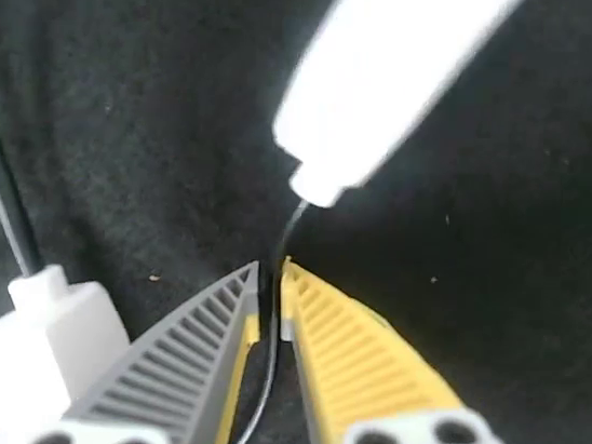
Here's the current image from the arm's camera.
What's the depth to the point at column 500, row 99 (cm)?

approx. 10.7 centimetres

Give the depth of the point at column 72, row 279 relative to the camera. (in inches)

approx. 4.8 inches

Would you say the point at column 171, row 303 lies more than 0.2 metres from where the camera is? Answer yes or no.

no

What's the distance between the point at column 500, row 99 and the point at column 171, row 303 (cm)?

approx. 9.1 centimetres

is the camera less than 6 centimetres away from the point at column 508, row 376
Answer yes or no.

no

